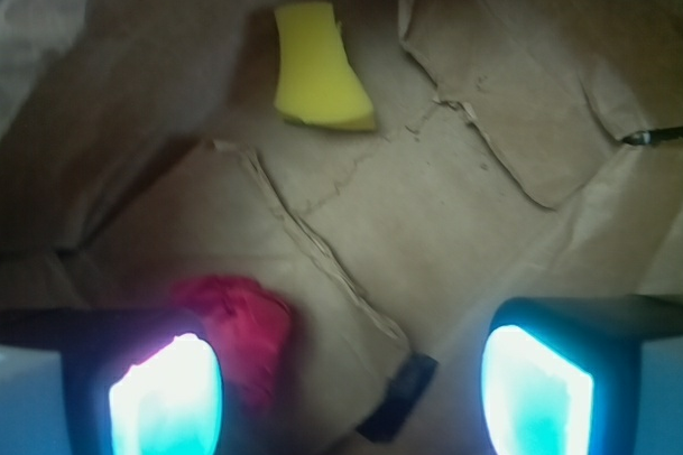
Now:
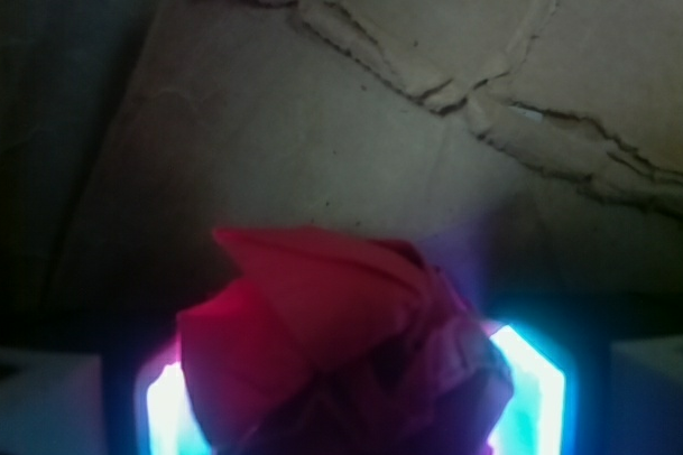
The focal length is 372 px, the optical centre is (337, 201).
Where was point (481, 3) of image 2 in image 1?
[309, 185]
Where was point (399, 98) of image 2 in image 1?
[267, 207]
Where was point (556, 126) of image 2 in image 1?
[315, 236]
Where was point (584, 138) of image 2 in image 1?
[323, 243]
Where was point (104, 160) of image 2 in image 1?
[153, 187]
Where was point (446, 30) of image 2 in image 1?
[293, 189]
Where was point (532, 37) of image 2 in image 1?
[320, 203]
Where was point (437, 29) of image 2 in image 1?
[290, 188]
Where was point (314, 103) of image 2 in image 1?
[238, 197]
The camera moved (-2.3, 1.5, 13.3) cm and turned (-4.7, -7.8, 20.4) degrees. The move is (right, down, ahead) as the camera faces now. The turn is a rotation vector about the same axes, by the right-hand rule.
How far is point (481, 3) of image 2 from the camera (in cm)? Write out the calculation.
In image 1: (309, 185)
Lens distortion: too large to triangulate
Depth by eye: about 7.2 cm
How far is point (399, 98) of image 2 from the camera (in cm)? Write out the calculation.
In image 1: (267, 207)
Lens distortion: small
Without the rotation = (267, 207) rotated by (4.7, 7.8, -20.4) degrees = (318, 192)
Parallax in y = 192 - 98 = 94 px
Pixels from centre = 192 - 201 = -9 px
Depth = (focal length * move down - pixels from centre * move ahead) / parallax = (372 * 1.5 - (-9) * 13.3) / 94 = (558 - (-119.7)) / 94 = 677.7 / 94 = 7.2 cm
